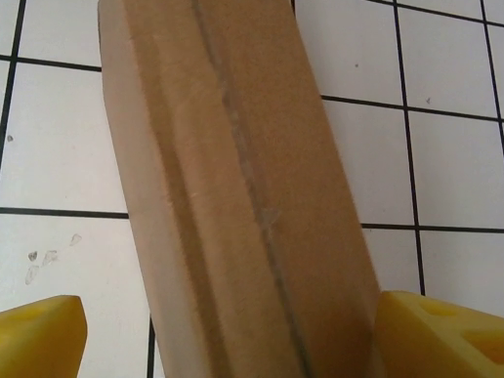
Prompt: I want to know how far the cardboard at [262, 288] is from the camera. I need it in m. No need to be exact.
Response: 0.09 meters.

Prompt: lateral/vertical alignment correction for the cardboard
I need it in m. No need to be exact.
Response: Right 0.01 meters, up 0.01 meters.

